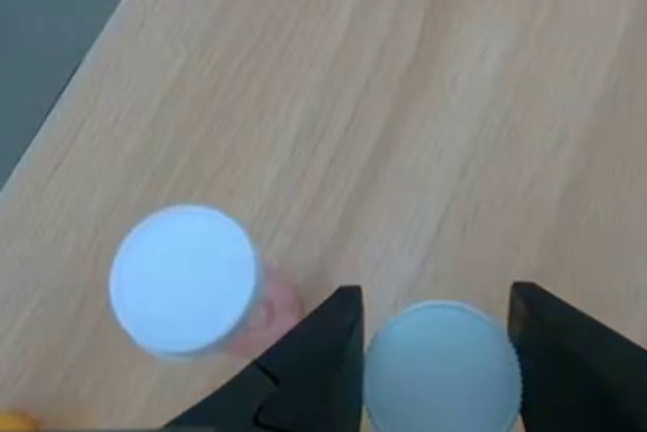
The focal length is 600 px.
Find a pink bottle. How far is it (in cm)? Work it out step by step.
Location: (183, 282)
Endpoints: (138, 343), (251, 244)
Apparent span = √((251 − 138)² + (343 − 244)²) = 150 px
True span ≈ 2.6 cm
Depth = focal length × true span ÷ apparent span = 600 × 2.6 ÷ 150 = 10.4 cm
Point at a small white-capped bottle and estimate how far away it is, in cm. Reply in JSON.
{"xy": [439, 384], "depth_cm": 9.3}
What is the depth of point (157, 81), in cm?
18.0
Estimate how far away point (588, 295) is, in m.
0.16
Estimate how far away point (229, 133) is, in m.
0.17
